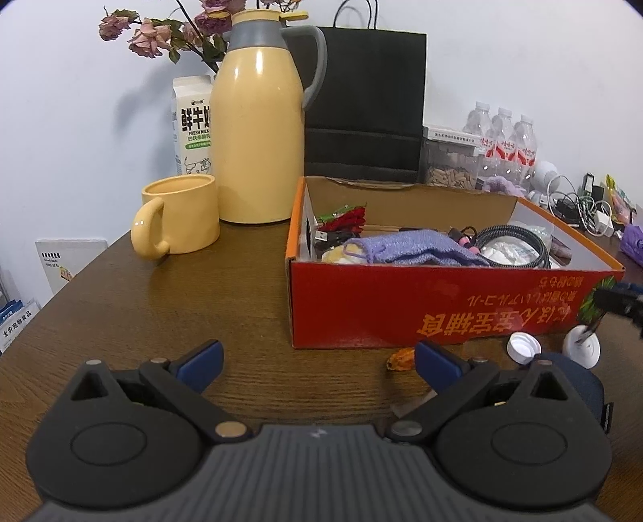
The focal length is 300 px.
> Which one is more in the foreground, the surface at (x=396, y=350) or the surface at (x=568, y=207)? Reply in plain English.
The surface at (x=396, y=350), I think.
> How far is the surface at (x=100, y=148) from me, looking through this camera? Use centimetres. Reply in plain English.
60.7cm.
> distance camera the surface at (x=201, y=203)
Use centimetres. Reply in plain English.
Looks like 32.4cm.
